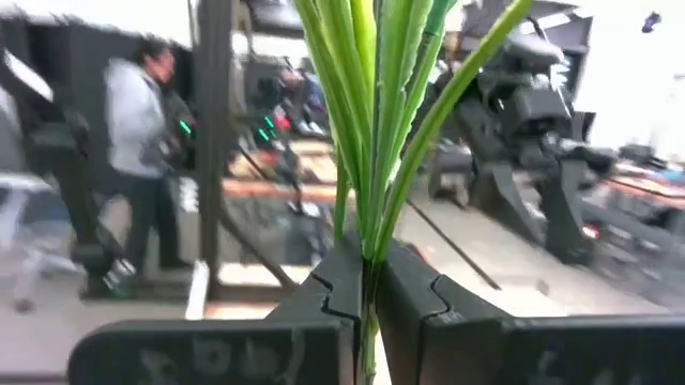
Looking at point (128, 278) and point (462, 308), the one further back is point (128, 278).
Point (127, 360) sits 0.034 m from the camera.
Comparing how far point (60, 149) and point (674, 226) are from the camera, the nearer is point (60, 149).
